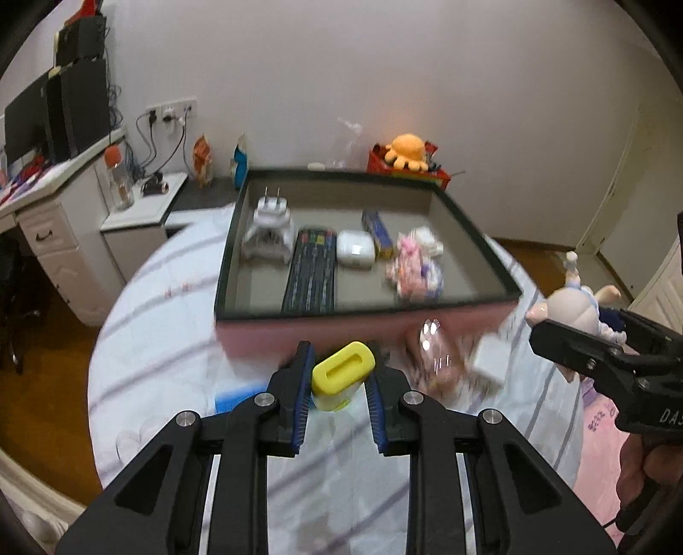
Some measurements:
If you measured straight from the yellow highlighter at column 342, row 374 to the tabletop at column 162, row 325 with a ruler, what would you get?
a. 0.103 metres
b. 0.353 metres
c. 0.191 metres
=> c
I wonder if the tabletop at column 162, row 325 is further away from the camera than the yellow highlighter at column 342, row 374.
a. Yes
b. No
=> a
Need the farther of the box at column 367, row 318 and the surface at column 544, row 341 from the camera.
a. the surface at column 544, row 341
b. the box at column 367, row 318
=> b
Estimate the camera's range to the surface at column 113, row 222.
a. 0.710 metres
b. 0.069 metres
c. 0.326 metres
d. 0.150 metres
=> a
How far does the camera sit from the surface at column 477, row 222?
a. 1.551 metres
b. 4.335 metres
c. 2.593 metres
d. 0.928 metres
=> a
